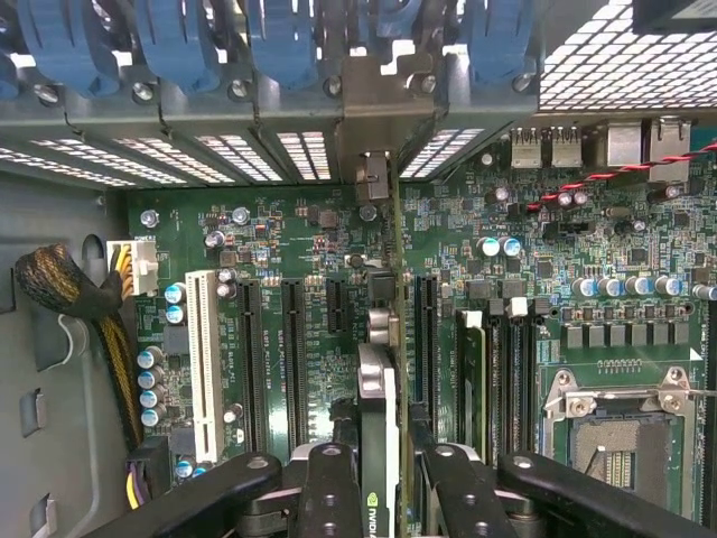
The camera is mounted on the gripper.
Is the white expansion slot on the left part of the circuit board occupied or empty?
The white expansion slot is empty.
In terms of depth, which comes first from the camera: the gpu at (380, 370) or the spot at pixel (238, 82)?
the spot at pixel (238, 82)
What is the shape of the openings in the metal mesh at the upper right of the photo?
Roughly four-sided
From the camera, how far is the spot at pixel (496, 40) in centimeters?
about 8.2 centimeters
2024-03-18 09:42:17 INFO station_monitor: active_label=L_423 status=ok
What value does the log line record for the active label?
The log line records the active label as L_423.
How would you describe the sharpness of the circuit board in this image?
Reasonably sharp, with fine components visible
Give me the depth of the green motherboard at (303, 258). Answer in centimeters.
about 20.5 centimeters
